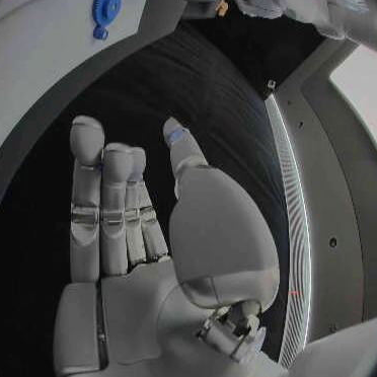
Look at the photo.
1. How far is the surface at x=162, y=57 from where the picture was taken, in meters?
1.032 meters.
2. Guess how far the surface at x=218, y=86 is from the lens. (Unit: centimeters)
141.2 centimeters.
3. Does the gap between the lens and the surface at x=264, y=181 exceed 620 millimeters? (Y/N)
Y.
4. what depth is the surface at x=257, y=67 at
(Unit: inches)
79.9 inches.
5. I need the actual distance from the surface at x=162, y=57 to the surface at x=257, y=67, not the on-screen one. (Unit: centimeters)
201.9 centimeters.
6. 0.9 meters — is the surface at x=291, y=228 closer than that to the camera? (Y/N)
N.
